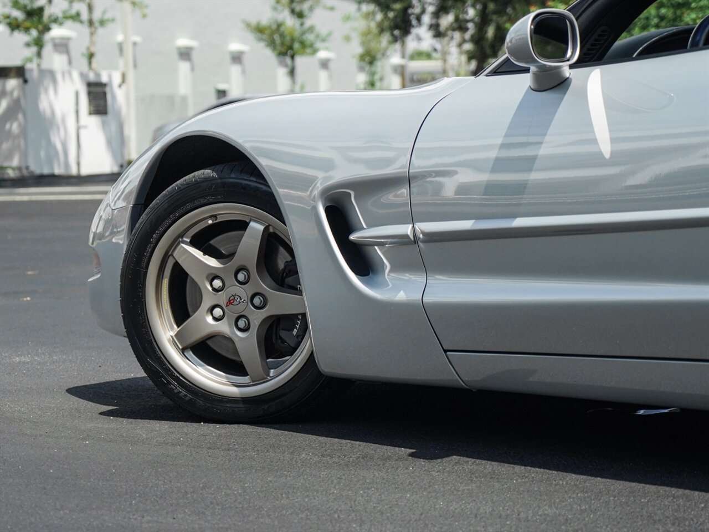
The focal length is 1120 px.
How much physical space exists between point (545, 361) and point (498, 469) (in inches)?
13.5

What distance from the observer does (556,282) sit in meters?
2.96

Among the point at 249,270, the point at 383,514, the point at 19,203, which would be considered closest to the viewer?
the point at 383,514

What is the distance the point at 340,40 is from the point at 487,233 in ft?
152

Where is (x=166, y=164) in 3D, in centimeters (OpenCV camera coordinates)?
(-65, -35, 384)

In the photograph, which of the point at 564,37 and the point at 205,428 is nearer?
the point at 564,37

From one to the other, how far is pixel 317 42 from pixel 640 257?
40938mm

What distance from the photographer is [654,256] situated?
281 centimetres

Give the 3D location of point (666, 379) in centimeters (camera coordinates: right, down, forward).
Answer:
(80, 29, 287)

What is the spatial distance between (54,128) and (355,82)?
83.7 ft

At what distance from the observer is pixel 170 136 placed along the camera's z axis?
147 inches

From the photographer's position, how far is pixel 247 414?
3574 mm

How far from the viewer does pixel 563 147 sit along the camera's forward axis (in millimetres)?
2916

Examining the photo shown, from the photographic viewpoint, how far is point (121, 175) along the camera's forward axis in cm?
398

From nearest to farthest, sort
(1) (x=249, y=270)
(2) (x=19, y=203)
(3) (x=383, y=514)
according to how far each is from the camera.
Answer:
(3) (x=383, y=514)
(1) (x=249, y=270)
(2) (x=19, y=203)

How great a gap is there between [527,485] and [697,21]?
167cm

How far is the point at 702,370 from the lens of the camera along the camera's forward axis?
9.23ft

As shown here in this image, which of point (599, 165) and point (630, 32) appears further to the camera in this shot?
point (630, 32)

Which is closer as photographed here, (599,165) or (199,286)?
(599,165)

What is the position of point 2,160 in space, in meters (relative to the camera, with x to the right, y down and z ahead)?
(-7.38, -2.21, 23.48)

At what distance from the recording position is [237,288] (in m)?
3.54

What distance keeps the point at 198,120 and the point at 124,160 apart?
24.7 m

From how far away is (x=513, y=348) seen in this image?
307cm
